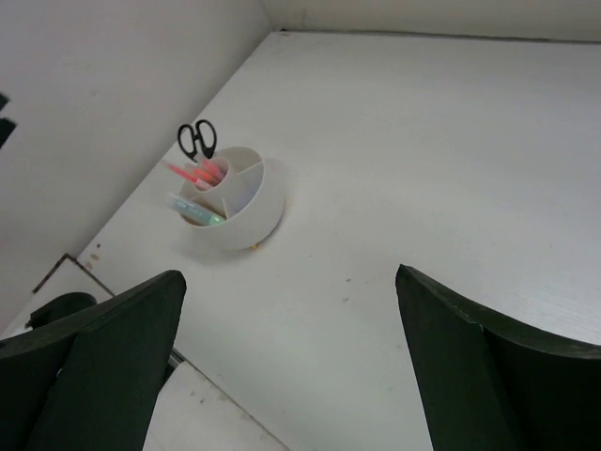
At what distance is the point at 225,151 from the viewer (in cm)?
58.7

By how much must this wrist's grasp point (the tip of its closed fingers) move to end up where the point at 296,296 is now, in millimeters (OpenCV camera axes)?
(-3, 75, 362)

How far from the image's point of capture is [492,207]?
47.6 centimetres

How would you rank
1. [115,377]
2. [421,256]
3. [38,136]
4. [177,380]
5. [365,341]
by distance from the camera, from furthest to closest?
[38,136], [177,380], [421,256], [365,341], [115,377]

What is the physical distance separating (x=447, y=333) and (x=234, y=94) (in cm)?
82.8

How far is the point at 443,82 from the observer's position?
0.62m

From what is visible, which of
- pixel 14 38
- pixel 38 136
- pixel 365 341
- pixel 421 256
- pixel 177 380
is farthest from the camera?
pixel 38 136

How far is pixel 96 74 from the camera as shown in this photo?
68.2 centimetres

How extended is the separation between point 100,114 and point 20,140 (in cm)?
14.4

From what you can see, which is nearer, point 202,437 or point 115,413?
point 115,413

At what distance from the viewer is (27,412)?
66mm

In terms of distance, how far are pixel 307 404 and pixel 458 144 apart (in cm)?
41.6

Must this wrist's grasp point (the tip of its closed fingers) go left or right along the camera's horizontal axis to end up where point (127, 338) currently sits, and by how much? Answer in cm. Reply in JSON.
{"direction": "left", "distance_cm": 4.3}

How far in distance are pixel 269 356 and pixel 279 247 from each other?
6.36 inches

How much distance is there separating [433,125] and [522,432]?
57.6 centimetres

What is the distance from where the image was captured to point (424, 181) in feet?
1.75

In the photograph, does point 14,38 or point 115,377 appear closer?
point 115,377

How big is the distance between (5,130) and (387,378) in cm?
51.1

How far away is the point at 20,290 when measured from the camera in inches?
27.37

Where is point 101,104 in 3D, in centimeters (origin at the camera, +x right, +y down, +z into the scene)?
(-38.4, -23.6, 70.5)

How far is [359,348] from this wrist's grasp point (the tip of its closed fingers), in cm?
32.8

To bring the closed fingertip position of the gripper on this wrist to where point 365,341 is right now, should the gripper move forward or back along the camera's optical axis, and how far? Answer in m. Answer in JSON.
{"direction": "forward", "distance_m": 0.296}

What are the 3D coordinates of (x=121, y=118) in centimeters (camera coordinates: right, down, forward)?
(-36.4, -22.0, 74.2)

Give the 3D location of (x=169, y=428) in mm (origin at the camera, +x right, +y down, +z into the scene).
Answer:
(-172, 260, 475)

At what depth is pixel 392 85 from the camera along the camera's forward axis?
66.2cm

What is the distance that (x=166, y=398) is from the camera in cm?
50.0

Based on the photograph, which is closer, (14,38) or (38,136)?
(14,38)
